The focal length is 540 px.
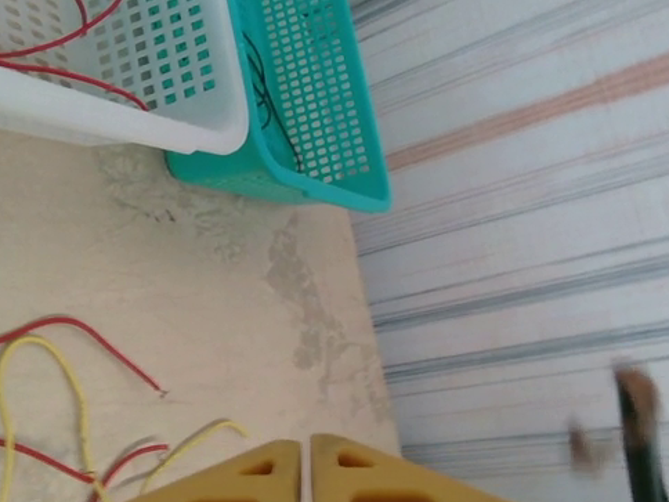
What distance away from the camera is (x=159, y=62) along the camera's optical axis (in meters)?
0.347

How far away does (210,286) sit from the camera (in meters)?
0.435

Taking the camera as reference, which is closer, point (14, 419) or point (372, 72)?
point (14, 419)

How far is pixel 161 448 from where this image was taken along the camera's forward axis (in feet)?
1.099

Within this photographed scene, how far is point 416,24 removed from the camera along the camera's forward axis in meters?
0.784

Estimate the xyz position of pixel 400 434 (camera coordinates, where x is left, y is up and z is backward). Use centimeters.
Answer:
(-9.5, -26.7, -78.4)

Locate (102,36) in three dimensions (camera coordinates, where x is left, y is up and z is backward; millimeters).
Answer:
(157, 145, -356)

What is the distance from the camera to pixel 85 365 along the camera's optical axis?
30.9 cm

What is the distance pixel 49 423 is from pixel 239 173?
202 mm

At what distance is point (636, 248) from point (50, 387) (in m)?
0.652

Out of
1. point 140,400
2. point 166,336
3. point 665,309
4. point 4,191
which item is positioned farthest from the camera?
point 665,309

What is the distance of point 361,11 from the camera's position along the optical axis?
0.814m

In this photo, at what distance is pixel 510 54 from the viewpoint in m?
0.732

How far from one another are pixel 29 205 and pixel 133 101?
0.316 feet

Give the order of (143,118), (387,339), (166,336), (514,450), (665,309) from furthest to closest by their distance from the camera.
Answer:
(387,339), (514,450), (665,309), (166,336), (143,118)

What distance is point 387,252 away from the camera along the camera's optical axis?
79.6 centimetres

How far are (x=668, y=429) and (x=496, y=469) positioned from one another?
20.8cm

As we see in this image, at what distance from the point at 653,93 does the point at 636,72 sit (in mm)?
32

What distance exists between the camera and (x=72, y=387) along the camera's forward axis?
11.71 inches

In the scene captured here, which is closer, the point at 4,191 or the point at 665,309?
the point at 4,191

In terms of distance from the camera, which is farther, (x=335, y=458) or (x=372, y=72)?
(x=372, y=72)

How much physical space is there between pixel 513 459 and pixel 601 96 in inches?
18.79

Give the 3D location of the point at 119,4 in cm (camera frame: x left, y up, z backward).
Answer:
(14.5, 16.6, -35.5)
